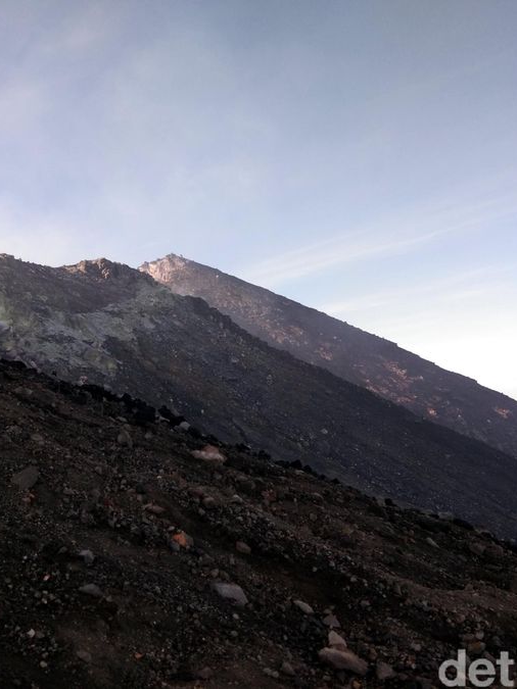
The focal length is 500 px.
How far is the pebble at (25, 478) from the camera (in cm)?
632.4
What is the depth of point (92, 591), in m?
4.795
